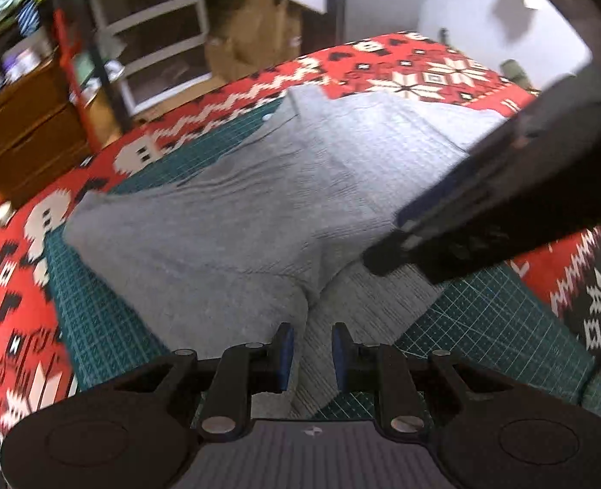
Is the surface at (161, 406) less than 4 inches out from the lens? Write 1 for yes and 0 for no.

1

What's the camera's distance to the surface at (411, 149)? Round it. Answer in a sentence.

The surface at (411, 149) appears at a camera distance of 11 inches.

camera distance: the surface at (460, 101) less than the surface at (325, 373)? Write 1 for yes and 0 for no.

0

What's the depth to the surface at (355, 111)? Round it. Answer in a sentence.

The camera sees the surface at (355, 111) at a depth of 12 inches.

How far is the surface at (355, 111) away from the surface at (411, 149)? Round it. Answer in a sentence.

The surface at (355, 111) and the surface at (411, 149) sit about 3 inches from each other.

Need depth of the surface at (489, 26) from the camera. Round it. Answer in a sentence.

The camera is separated from the surface at (489, 26) by 40 inches.

